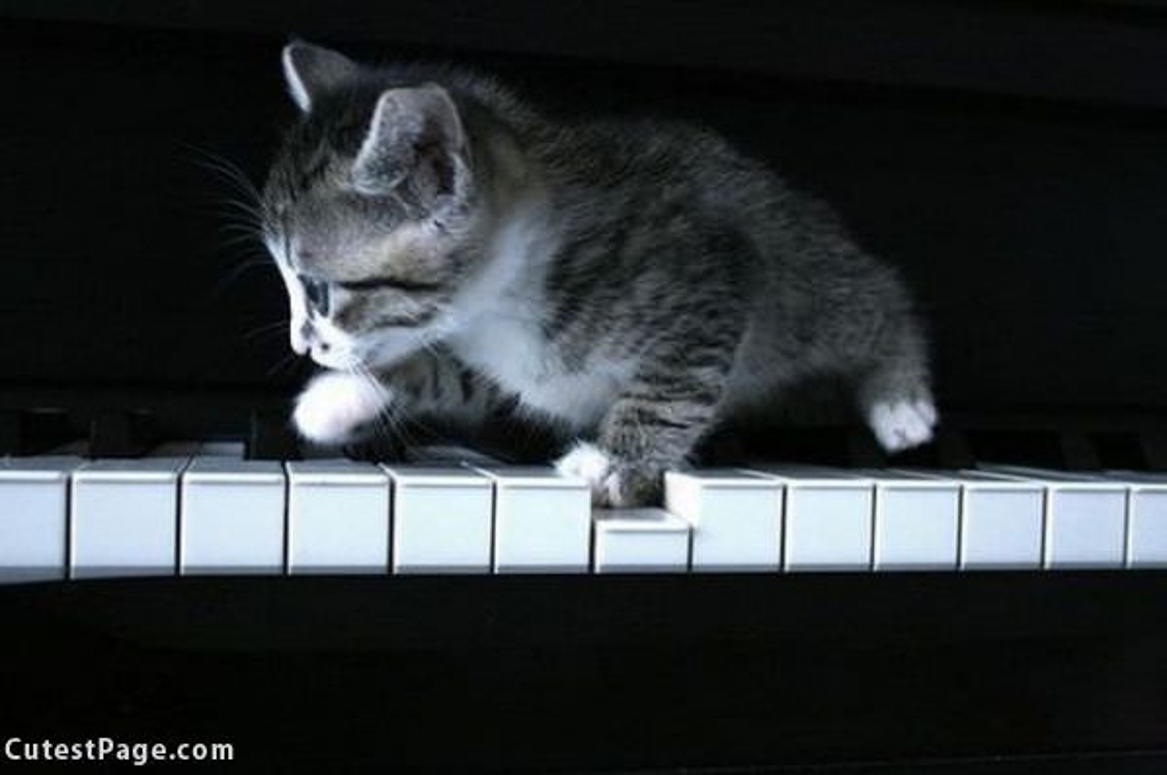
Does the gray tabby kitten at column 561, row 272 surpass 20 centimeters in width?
No

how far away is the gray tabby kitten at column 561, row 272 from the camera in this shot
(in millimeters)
469 millimeters

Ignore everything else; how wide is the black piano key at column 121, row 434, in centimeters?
1.0 centimeters

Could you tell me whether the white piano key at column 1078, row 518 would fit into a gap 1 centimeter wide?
No

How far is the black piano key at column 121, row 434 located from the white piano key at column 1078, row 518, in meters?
0.228 meters

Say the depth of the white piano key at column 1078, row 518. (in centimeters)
41.3 centimeters

